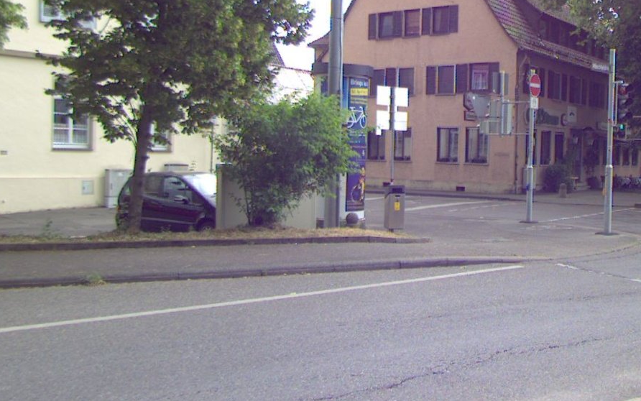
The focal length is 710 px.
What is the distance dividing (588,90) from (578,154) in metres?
3.75

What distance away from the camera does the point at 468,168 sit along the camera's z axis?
32.9 metres

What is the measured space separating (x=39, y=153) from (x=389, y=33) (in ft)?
60.7

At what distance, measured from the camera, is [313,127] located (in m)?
12.1

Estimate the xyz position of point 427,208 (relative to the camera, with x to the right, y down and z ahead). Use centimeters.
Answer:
(336, 25, 2186)

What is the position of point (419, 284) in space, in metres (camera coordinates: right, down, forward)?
(1.20, 0.97, 8.52)

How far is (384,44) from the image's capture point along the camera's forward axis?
36021mm

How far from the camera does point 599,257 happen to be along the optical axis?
10.8m

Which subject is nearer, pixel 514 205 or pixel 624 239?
pixel 624 239

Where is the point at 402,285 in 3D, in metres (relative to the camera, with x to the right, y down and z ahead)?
(0.99, 0.98, 8.48)

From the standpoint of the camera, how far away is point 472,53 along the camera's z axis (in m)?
32.5

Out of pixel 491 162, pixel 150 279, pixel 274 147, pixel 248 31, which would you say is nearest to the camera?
pixel 150 279

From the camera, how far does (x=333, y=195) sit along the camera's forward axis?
15.0 m

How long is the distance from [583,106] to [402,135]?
1039 cm

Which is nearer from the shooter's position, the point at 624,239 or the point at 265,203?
the point at 265,203

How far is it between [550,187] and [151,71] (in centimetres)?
2454

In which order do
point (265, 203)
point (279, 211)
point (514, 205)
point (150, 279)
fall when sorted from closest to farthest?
point (150, 279)
point (265, 203)
point (279, 211)
point (514, 205)

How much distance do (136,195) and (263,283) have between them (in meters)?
4.72

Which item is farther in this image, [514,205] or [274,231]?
[514,205]

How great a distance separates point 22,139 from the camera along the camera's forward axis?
23.0 metres

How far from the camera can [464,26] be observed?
32659 millimetres

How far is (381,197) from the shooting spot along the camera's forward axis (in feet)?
47.1

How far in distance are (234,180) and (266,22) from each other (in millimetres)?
3397
